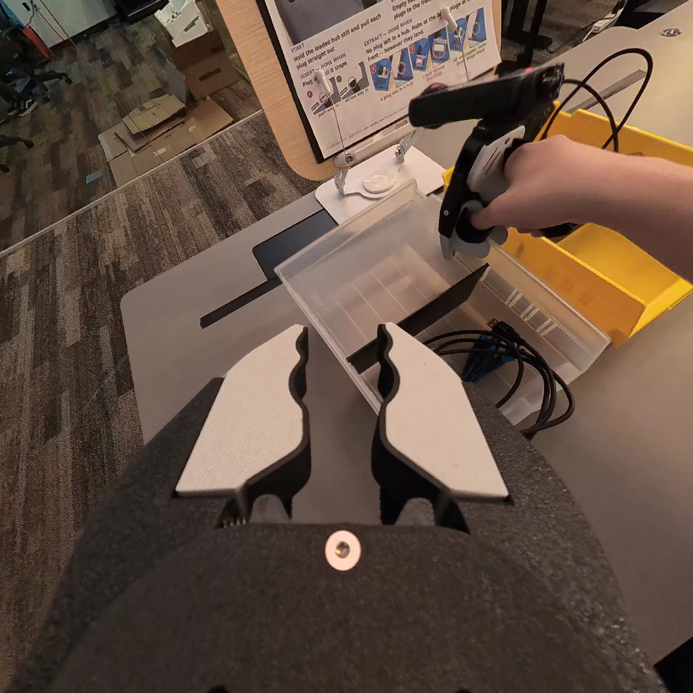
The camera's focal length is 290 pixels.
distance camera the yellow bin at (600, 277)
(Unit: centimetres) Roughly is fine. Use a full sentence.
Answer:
In camera coordinates, the yellow bin at (600, 277) has a depth of 29 centimetres.
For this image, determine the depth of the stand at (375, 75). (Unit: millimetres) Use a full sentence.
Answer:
In this image, the depth of the stand at (375, 75) is roughly 365 millimetres.
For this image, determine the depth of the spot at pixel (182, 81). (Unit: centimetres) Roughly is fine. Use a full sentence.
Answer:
The distance between the lens and the spot at pixel (182, 81) is 251 centimetres.
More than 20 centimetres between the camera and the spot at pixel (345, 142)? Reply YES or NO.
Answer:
YES
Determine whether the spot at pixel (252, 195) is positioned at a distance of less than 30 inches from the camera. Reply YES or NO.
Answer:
NO
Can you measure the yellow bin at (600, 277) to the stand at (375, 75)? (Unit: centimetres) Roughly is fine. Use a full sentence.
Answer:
In the real scene, the yellow bin at (600, 277) and the stand at (375, 75) are separated by 36 centimetres, point to point.
